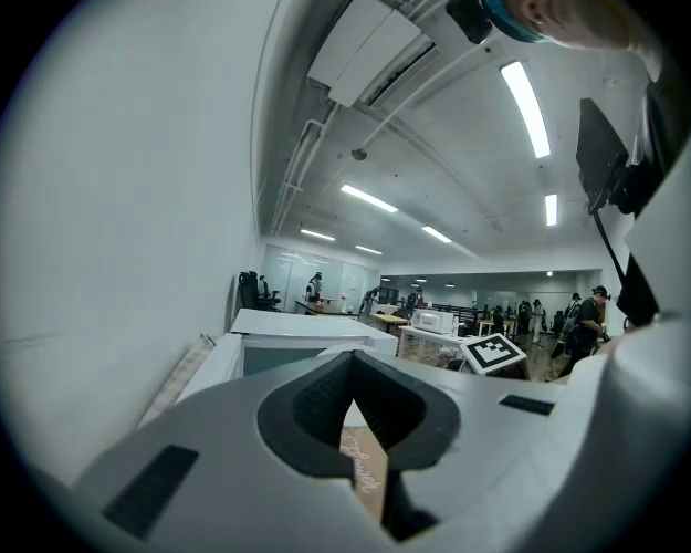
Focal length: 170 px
Question: ok so pixel [243, 220] and pixel [267, 235], which one is further away from the camera in this shot
Options: pixel [267, 235] | pixel [243, 220]
Answer: pixel [267, 235]

Question: ok so pixel [244, 267] and pixel [438, 212], which one is further away from the camera in this shot
Options: pixel [244, 267] | pixel [438, 212]
Answer: pixel [438, 212]

Question: ok so pixel [359, 223] and pixel [363, 208], which one is further away from the camera in this shot
Options: pixel [359, 223] | pixel [363, 208]
Answer: pixel [359, 223]

Question: I want to know how far pixel [359, 223] is from pixel [243, 220].
Options: 7.8 feet | 14.1 feet
Answer: 14.1 feet

